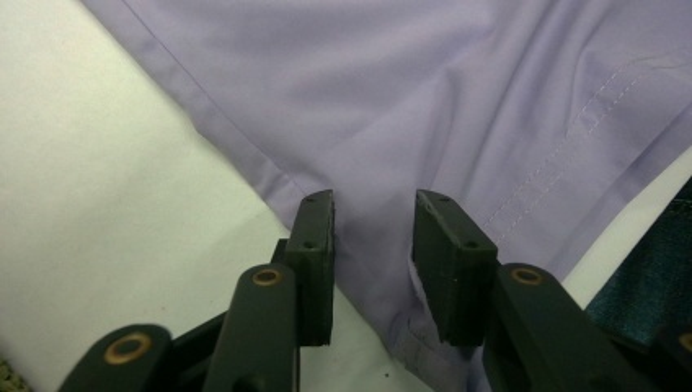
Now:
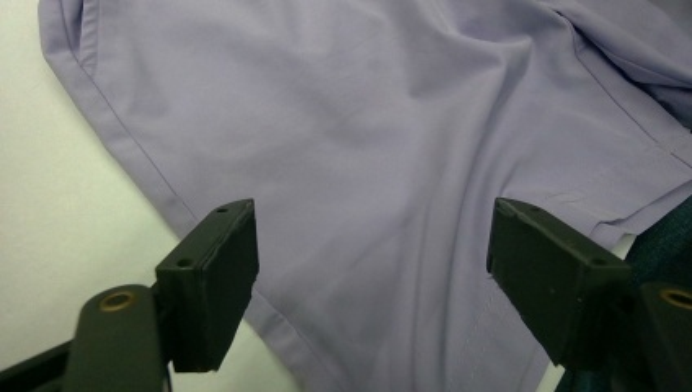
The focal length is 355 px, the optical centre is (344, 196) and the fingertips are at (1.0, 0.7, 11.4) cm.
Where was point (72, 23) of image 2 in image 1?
out of view
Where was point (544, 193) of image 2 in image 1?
[631, 55]
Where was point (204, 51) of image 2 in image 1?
out of view
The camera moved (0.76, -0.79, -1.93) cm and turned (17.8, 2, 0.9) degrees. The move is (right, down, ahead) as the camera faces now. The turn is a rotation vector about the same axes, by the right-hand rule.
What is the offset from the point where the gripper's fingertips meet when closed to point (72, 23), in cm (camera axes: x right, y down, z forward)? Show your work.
In image 1: out of view, so can't triangulate
Depth by eye ≈ 18.5 cm
Right of the camera ≈ -14.3 cm
Down from the camera ≈ -9.1 cm
Offset = (right, down, depth) − fingertips = (-14.3, -9.1, 18.5) − (1.0, 0.7, 11.4) = (-15.3, -9.8, 7.1) cm
Is that point where the fingertips would close? no
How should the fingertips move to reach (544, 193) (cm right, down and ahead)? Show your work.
In image 1: (631, 55)
Lens distortion: small
Without the rotation = (631, 55) rotated by (-17.8, -2, -0.9) degrees = (591, 170)
Disparity in x = 591 − 544 = 47 px
Pixels from centre = 591 − 344 = 247 px
Depth = (focal length × move right − pixels from centre × move ahead) ÷ disparity = (355 × 0.76 − 247 × (-1.93)) ÷ 47 = (269.8 − (-476.71)) ÷ 47 = 746.51 ÷ 47 = 15.9 cm
Right of the camera = (x − centre x) × depth ÷ focal length = (544 − 344) × 15.9 ÷ 355 = 9.0 cm
Down from the camera = (y − centre y) × depth ÷ focal length = (193 − 196) × 15.9 ÷ 355 = -0.1 cm
Offset = (right, down, depth) − fingertips = (9.0, -0.1, 15.9) − (1.0, 0.7, 11.4) = (8.0, -0.8, 4.5) cm
Is that point where the fingertips would close? no
